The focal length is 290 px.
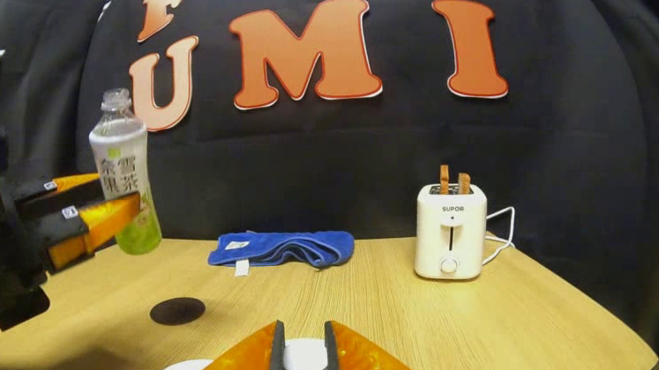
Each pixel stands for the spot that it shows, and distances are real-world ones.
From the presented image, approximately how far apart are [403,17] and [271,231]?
2.274ft

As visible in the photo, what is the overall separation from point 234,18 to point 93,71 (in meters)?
0.72

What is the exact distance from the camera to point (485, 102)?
530mm

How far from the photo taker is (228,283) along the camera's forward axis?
1.527 feet

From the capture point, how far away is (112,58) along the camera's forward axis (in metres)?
0.77

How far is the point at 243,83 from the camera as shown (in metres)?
0.67

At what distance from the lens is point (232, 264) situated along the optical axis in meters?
0.56

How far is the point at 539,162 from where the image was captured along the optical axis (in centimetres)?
51.6

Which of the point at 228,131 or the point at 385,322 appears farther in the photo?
the point at 228,131

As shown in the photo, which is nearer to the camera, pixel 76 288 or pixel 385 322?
pixel 385 322

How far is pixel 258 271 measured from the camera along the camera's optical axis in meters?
0.52

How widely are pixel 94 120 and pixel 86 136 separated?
8.1 cm

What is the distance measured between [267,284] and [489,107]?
0.61 meters

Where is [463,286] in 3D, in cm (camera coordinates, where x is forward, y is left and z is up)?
(37.9, -21.3, -17.4)

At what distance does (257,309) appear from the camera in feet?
1.21

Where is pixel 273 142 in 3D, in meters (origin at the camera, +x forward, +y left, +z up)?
(0.670, 0.135, 0.119)

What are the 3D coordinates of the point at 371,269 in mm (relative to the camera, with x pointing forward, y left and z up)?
(499, -81, -175)

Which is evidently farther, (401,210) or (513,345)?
(401,210)

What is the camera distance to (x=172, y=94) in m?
0.72

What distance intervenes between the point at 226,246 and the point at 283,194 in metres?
0.21

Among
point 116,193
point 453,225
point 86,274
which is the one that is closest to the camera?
point 116,193

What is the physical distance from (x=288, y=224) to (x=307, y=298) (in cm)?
31.5

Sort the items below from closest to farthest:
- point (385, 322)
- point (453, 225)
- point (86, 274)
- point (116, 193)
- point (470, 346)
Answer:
point (116, 193) → point (470, 346) → point (385, 322) → point (453, 225) → point (86, 274)
